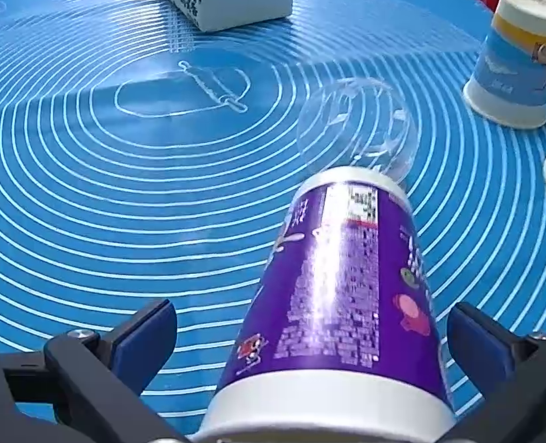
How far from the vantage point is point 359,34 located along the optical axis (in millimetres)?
409

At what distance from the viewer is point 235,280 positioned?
0.23 m

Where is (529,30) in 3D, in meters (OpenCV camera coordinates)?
(0.166, -0.124, 0.276)

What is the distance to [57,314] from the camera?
0.21 metres

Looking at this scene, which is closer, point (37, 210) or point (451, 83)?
point (37, 210)

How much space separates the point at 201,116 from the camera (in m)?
0.32

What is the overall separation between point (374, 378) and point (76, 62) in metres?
0.36

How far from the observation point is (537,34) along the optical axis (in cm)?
27.5

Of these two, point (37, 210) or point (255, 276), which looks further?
point (37, 210)

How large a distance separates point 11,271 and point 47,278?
0.074 feet

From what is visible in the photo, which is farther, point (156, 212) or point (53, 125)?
point (53, 125)

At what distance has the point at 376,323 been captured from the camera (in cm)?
11.2

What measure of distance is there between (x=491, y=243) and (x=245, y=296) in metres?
0.13

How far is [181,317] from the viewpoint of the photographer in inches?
8.38

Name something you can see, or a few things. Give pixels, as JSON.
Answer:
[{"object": "purple cup", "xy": [341, 300]}]

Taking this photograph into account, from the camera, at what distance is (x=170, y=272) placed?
23.0 centimetres

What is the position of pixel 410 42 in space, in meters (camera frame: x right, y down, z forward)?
(0.118, -0.155, 0.401)

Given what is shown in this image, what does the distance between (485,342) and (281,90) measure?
25.9 cm
